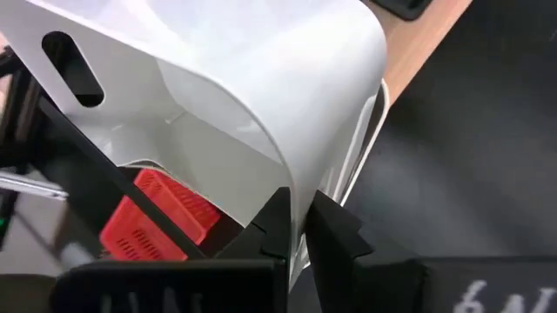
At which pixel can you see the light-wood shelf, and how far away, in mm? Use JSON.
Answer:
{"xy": [420, 35], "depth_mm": 224}

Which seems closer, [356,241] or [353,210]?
[356,241]

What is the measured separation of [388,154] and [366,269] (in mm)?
257

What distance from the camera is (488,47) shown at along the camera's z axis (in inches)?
9.81

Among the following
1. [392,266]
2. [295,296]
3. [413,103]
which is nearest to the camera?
[392,266]

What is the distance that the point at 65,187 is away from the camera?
0.512 metres

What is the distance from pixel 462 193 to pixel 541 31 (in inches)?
5.92

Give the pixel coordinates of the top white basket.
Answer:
[260, 78]

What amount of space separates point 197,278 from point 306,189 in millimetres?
58

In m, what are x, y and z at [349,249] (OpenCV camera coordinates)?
(0.016, 0.021, 0.064)

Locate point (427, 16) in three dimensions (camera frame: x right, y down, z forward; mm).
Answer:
(115, -110, 220)

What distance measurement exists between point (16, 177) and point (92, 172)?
0.135 meters

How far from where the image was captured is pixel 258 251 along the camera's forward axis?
6.2cm

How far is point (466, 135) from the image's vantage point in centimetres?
26.6

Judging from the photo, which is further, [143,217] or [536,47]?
[143,217]

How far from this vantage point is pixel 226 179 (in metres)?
0.196

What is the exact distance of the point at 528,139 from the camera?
251 mm

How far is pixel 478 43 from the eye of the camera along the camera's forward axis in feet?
0.824

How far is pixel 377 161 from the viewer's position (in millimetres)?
298
